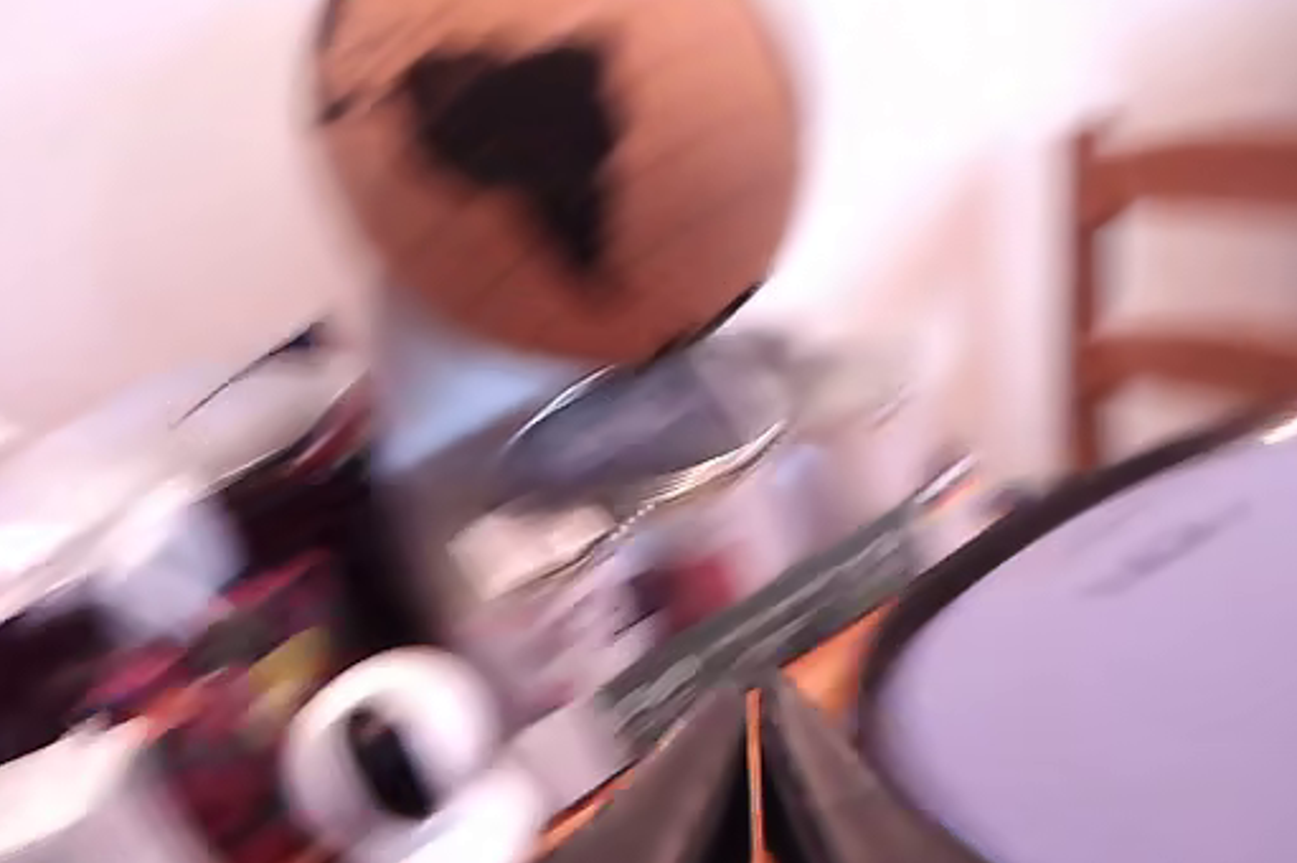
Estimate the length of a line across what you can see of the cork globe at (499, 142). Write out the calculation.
Physical size ≈ 19.6 cm
Opposite edges: (356, 214), (758, 13)
Size in pixels = √((758 − 356)² + (214 − 13)²) = 449 px
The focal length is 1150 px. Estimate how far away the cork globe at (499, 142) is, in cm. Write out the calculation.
Depth = focal length × physical size ÷ size in pixels = 1150 × 19.6 ÷ 449 = 50.2 cm
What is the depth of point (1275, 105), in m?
1.101
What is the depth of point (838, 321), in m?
0.885
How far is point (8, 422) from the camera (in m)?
0.609
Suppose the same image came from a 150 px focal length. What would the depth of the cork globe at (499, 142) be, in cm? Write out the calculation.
Depth = focal length × physical size ÷ size in pixels = 150 × 19.6 ÷ 449 = 6.5 cm
